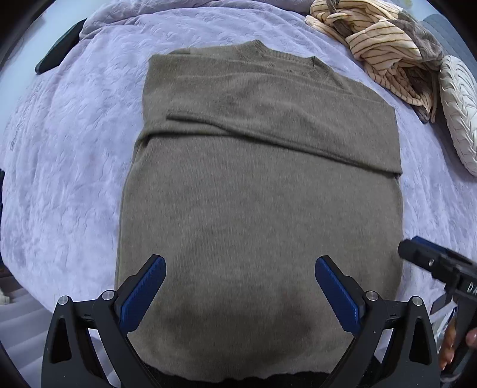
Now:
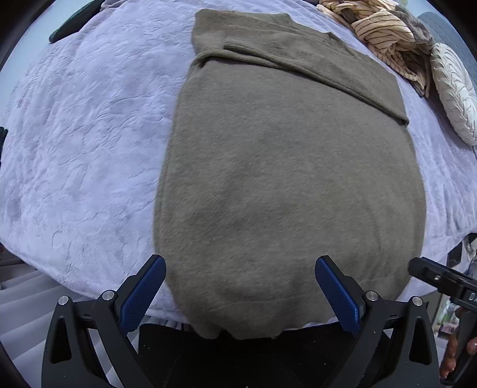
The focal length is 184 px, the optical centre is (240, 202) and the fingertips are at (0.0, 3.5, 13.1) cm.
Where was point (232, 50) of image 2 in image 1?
[175, 120]
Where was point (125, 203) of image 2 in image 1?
[97, 289]
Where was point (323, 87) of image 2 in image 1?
[284, 154]
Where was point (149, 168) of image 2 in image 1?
[109, 262]
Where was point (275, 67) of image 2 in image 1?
[226, 135]
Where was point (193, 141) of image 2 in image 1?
[135, 248]
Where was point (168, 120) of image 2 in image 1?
[118, 217]
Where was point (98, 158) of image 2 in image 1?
[74, 242]
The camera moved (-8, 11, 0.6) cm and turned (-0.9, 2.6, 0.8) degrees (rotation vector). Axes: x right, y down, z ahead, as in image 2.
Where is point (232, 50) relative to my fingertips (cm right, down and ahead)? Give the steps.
Match in image 1: (175, 120)
Lens distortion: too large to triangulate
Depth ≈ 20.0 cm
Right of the camera ≈ -1.2 cm
Down from the camera ≈ -22.1 cm
Offset = (right, down, depth) - fingertips = (-1.2, -22.1, 20.0) - (0.0, 3.5, 13.1) = (-1.2, -25.6, 6.9) cm
Is that point where the fingertips would close? no
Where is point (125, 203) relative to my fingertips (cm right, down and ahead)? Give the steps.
Match in image 1: (97, 289)
Lens distortion: too large to triangulate
Depth ≈ 15.7 cm
Right of the camera ≈ -11.3 cm
Down from the camera ≈ 0.0 cm
Offset = (right, down, depth) - fingertips = (-11.3, 0.0, 15.7) - (0.0, 3.5, 13.1) = (-11.3, -3.5, 2.6) cm
Is that point where the fingertips would close? no
